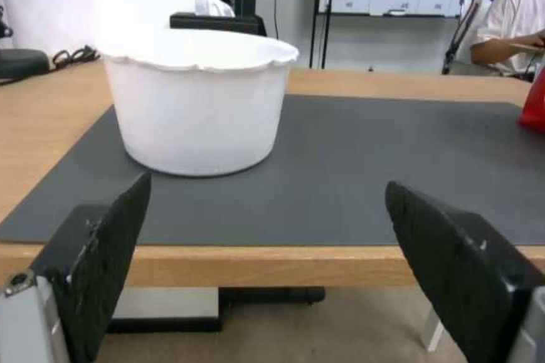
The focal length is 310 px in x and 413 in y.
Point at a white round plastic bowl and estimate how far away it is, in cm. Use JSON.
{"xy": [199, 94], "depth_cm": 28.5}
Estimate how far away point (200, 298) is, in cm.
115.0
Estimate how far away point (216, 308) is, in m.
1.161
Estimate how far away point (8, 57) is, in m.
0.636
